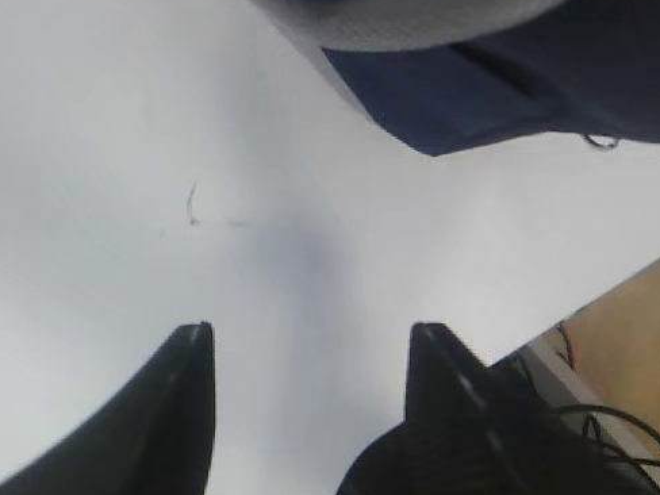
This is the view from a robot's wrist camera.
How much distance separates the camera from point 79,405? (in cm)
30.7 centimeters
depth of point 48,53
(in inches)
11.0 inches
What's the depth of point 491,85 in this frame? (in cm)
23.2 centimeters
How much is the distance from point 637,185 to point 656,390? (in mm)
1152 millimeters
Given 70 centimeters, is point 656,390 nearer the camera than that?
no
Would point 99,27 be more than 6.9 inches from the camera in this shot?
yes
